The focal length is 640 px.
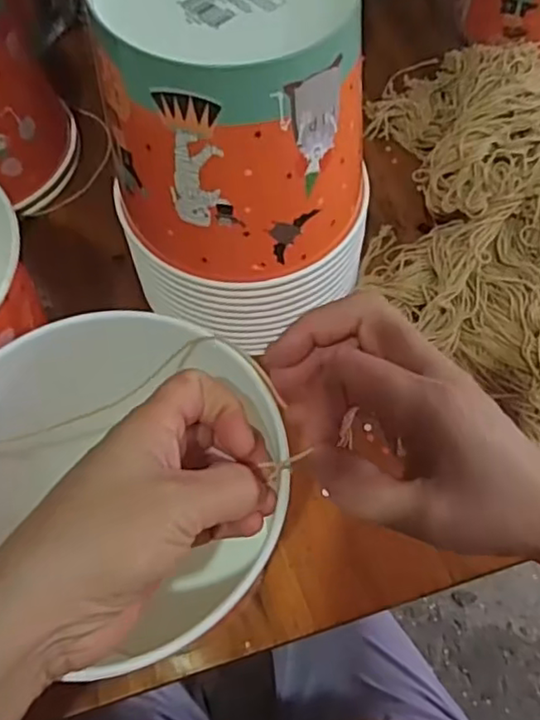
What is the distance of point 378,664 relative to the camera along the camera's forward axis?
0.534 m

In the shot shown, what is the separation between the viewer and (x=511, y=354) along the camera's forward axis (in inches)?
16.53

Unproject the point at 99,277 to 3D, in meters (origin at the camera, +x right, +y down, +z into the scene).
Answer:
(-0.128, -0.059, 0.512)

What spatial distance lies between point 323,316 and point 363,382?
4.1 centimetres

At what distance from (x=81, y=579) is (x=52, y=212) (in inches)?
15.45

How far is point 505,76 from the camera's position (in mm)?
514

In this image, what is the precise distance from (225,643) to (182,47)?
315 mm

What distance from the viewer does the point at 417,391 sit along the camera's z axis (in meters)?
0.241

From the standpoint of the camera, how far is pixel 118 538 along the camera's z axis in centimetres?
20.9

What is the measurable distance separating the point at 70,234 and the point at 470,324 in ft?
1.027

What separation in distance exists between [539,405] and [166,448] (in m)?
0.273

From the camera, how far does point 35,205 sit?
1.738 ft

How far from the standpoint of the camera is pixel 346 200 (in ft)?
1.275

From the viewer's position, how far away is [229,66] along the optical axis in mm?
298

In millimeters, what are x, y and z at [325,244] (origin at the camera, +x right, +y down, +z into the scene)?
(37, -68, 401)

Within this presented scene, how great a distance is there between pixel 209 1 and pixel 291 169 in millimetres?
86

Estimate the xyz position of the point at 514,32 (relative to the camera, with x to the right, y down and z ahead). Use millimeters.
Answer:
(213, -275, 559)

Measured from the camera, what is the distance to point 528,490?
0.245 metres
